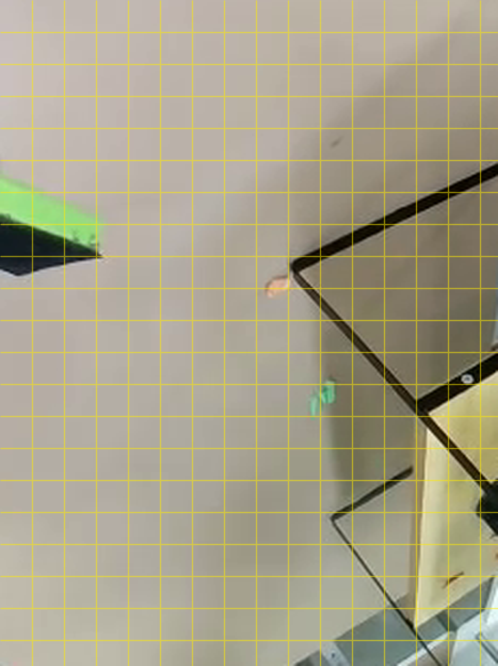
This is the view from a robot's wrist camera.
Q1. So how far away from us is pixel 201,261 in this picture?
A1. 53.8cm

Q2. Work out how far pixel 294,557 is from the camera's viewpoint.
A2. 92.3cm

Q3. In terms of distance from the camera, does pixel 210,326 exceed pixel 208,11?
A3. yes

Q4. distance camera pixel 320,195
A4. 55.7cm

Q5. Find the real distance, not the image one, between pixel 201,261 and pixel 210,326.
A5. 6.5cm

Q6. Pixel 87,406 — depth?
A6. 56.5cm

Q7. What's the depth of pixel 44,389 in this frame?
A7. 53.0cm

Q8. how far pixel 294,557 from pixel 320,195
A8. 52.4cm

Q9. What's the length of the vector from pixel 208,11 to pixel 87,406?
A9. 29.4cm

